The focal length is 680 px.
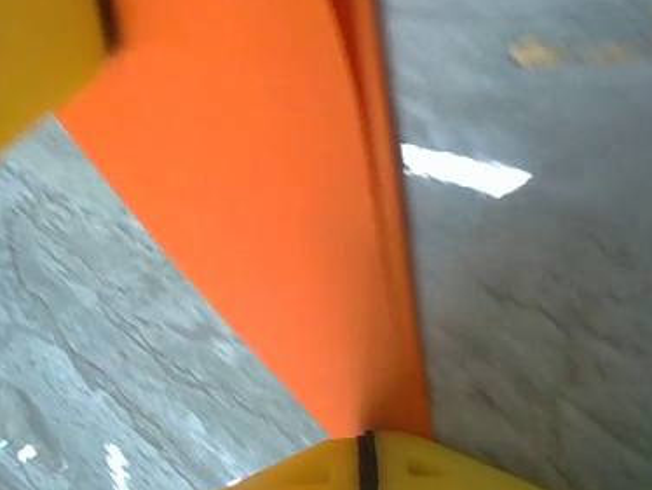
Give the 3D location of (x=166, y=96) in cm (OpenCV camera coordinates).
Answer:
(-2.1, -1.9, 8.9)

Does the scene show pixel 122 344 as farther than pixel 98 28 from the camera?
Yes

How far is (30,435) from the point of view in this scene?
0.186 m

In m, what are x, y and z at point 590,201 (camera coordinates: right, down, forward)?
(0.024, -0.004, 0.060)

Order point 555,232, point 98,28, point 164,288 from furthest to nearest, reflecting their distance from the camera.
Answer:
point 164,288
point 98,28
point 555,232

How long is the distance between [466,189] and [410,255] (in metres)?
0.012

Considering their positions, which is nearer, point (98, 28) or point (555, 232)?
point (555, 232)

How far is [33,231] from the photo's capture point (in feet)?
0.431

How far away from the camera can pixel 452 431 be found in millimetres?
85

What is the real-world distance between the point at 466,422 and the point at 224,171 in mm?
44

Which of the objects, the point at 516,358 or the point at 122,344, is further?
the point at 122,344

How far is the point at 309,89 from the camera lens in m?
0.073

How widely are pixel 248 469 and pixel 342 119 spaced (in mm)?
74

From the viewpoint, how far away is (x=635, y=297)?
0.062 metres

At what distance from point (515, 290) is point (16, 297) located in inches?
4.66

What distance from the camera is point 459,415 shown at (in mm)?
83

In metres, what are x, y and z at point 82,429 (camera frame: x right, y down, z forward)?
(-0.056, 0.042, 0.161)

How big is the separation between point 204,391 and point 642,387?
75 millimetres

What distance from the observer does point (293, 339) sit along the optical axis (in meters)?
0.095

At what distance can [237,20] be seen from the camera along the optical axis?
7.5cm

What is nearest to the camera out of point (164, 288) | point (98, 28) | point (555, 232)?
point (555, 232)

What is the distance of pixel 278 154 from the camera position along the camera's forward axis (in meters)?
0.081
